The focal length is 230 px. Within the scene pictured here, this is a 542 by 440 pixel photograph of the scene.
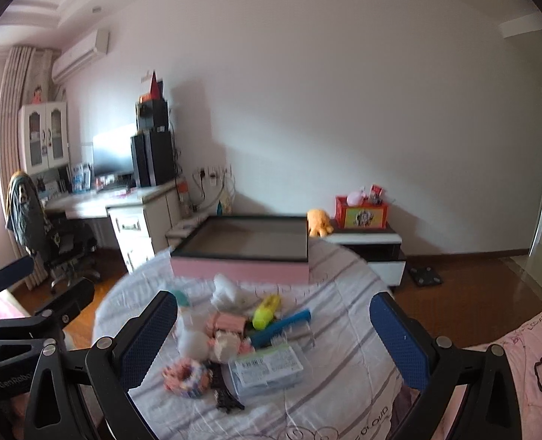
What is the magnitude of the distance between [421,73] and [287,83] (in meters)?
1.033

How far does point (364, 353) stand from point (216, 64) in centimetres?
174.0

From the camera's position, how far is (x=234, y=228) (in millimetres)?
643

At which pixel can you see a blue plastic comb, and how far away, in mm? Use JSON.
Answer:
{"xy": [282, 326], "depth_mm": 296}

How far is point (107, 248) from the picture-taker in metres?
1.995

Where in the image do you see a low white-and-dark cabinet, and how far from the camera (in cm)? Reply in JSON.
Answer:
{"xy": [369, 242], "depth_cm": 124.4}

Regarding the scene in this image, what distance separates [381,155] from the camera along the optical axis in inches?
56.20

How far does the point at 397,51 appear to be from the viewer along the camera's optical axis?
1.149 meters

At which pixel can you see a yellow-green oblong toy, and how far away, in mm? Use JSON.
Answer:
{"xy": [265, 307], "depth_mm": 324}

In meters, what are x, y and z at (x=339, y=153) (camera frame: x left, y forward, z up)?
(-0.457, 1.459, 0.446)

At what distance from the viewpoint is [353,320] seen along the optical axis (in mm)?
316

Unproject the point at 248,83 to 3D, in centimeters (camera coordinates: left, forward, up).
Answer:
(14.9, 136.0, 92.0)

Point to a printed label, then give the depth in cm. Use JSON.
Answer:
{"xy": [266, 370], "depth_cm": 21.6}

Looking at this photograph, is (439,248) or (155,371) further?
(439,248)

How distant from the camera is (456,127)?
125.9cm

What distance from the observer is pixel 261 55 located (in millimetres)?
1283

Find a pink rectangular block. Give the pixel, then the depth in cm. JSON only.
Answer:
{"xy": [227, 322], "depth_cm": 28.4}

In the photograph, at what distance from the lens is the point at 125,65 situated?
1333 millimetres

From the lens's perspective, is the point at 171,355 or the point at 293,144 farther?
the point at 293,144

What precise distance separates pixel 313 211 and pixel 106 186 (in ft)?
5.431

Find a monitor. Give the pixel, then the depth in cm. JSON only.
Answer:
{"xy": [113, 154], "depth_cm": 144.5}

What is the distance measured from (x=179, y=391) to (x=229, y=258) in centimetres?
25.9

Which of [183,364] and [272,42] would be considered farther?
[272,42]
